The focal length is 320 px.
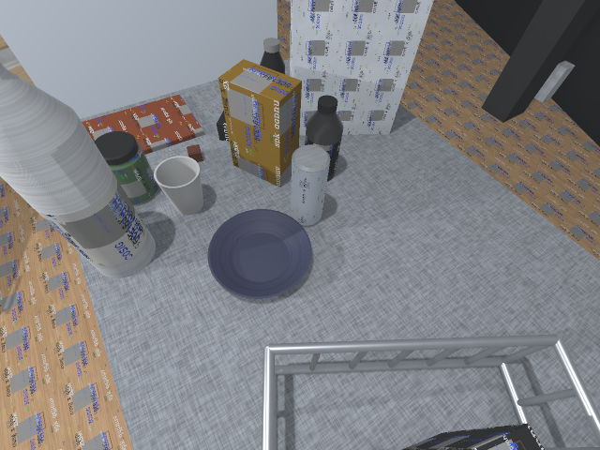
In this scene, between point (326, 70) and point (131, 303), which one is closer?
point (131, 303)

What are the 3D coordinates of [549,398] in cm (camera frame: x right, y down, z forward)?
(26.4, 18.4, 34.1)

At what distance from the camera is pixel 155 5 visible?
2.796 ft

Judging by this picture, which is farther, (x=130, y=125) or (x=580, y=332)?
(x=130, y=125)

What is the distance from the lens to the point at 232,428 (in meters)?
0.37

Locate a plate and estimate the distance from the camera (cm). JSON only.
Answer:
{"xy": [260, 253], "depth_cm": 50.0}

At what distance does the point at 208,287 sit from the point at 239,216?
0.396 ft

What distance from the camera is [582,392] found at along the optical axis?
0.998ft

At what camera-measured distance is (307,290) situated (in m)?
0.47

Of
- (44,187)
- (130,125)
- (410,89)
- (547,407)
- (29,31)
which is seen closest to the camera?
(44,187)

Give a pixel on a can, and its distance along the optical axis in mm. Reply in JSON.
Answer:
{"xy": [308, 184], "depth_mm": 449}

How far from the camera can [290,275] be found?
47.3 cm

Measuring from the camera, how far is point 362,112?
629mm

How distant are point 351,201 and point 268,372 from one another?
34.7cm

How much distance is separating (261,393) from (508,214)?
50.4 cm

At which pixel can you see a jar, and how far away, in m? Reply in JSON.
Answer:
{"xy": [128, 165], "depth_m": 0.483}

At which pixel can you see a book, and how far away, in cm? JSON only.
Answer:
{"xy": [150, 124], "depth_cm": 65.3}

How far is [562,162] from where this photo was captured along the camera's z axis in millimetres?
2045

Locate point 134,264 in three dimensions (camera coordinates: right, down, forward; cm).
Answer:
(-23.7, 5.7, 46.2)

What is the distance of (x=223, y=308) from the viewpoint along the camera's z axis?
45.2 centimetres

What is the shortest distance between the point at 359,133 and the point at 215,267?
0.41 metres
